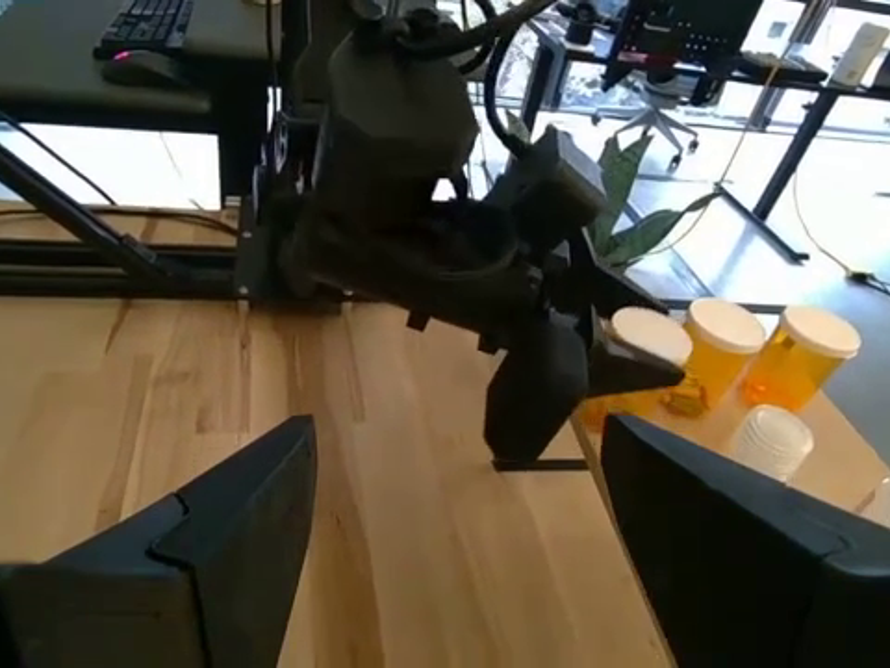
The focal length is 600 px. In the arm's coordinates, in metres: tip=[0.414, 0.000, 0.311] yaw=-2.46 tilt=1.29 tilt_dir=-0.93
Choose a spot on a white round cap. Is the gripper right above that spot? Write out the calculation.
White round cap: pixel (822, 333)
Going straight down, the gripper lands: below the image
Offset right in the image ≈ 0.253 m
Offset up in the image ≈ 0.213 m
Image right, in the arm's axes = (cos(yaw), sin(yaw)) = (cos(-2.46), sin(-2.46)) = (-0.777, -0.630)
Image up, in the arm's axes = (-sin(yaw), cos(yaw)) = (0.630, -0.777)
Move = offset right × image right + offset up × image up = 0.253 × (-0.777, -0.630) + 0.213 × (0.630, -0.777) = (-0.062, -0.325) m
Target = tip + move = (0.414, 0.000) + (-0.062, -0.325) = (0.352, -0.325) m
Distance to move = √((-0.062)² + (-0.325)²) = 0.331 m
Lined up (within 0.02 m)? 0.331 ≥ 0.02, so no
